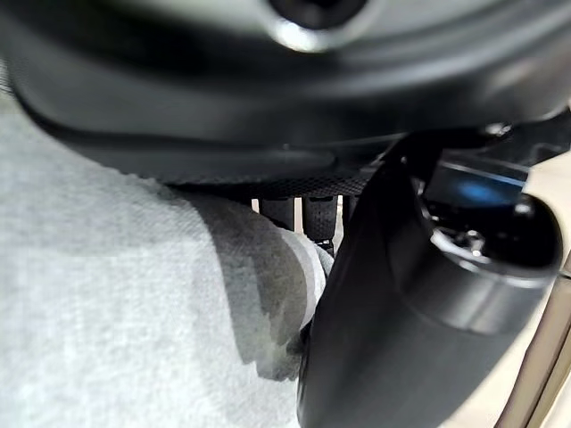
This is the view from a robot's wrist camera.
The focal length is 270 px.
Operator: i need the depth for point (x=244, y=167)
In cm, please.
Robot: 7 centimeters
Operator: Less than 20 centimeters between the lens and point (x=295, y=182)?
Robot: Yep
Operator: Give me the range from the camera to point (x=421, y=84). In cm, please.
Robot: 5 centimeters
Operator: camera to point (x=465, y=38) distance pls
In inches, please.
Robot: 2 inches
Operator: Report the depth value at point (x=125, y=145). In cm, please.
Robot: 6 centimeters
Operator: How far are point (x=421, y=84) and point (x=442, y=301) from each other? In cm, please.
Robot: 5 centimeters
